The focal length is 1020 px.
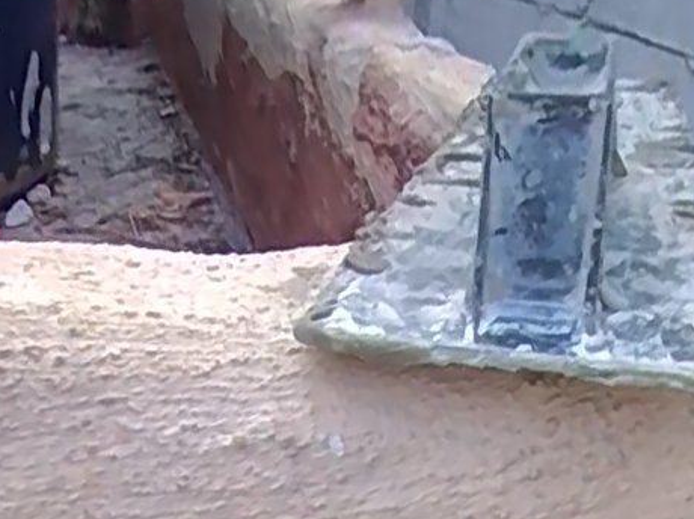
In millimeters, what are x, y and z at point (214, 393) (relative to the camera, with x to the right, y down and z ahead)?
(-33, 33, 255)

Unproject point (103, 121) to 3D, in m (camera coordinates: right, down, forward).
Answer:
(-0.343, -0.194, 1.437)

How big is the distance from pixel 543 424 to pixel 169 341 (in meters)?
0.098

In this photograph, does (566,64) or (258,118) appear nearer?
(566,64)

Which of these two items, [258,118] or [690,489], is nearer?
[690,489]

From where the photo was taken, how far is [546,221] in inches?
10.48

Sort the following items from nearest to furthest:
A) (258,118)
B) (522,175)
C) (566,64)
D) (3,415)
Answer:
(3,415) < (522,175) < (566,64) < (258,118)

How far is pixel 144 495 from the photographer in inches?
9.67

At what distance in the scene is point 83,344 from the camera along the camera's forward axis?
9.95 inches

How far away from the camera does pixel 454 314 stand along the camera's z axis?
0.860 feet

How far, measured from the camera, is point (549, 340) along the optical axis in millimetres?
251

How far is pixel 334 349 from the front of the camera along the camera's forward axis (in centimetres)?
25.4

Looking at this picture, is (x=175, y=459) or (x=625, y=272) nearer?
(x=175, y=459)

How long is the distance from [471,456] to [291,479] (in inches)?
1.81

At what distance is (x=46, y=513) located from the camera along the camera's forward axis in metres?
0.239

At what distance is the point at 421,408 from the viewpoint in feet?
0.852

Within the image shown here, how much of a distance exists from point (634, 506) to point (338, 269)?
0.102m

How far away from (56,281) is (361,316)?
3.19 inches

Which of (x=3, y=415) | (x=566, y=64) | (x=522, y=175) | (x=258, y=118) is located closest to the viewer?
(x=3, y=415)

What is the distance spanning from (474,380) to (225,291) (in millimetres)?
74

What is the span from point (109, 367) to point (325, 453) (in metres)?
0.057

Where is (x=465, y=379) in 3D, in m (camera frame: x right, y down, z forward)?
(0.031, 0.031, 0.264)

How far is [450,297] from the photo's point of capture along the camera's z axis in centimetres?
27.3
